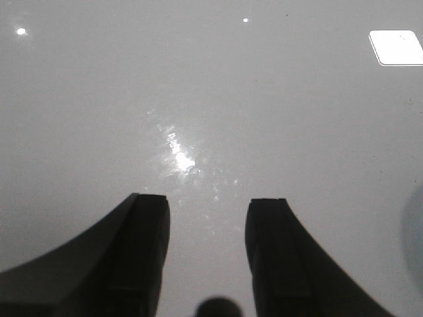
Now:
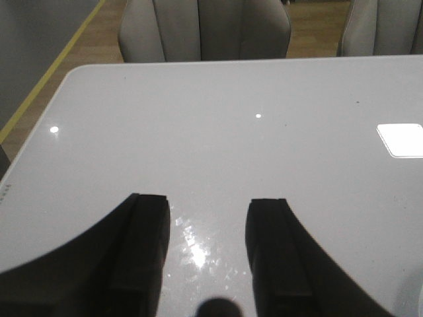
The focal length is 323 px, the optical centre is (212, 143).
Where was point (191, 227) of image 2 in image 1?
[171, 136]
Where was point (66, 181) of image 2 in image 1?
[15, 80]
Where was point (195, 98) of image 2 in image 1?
out of view
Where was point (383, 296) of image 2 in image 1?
[391, 211]
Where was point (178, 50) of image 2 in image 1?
out of view
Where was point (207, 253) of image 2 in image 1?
[191, 165]
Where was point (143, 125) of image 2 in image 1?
[108, 12]
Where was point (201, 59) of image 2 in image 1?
out of view
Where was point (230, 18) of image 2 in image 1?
out of view
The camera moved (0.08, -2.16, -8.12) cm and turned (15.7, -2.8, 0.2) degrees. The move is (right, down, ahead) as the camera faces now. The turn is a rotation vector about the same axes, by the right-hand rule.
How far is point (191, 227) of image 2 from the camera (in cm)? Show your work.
Match in image 1: (171, 136)
Lens distortion: small
Without the rotation = (171, 136) rotated by (-15.7, 2.8, -0.2) degrees = (186, 226)
Disparity in x = 186 - 191 = -5 px, too small to triangulate
Depth ≈ 44.1 cm
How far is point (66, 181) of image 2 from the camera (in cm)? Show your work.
Match in image 1: (15, 80)
Lens distortion: small
Without the rotation = (15, 80) rotated by (-15.7, 2.8, -0.2) degrees = (39, 170)
Disparity in x = 39 - 66 = -27 px
Pixels from centre = 39 - 212 = -173 px
Depth = (focal length × move right - pixels from centre × move ahead) / disparity = (323 × 0.08 - (-173) × (-8.12)) / (-27) = (25.84 - 1404.76) / (-27) = -1378.92 / (-27) = 51.1 cm
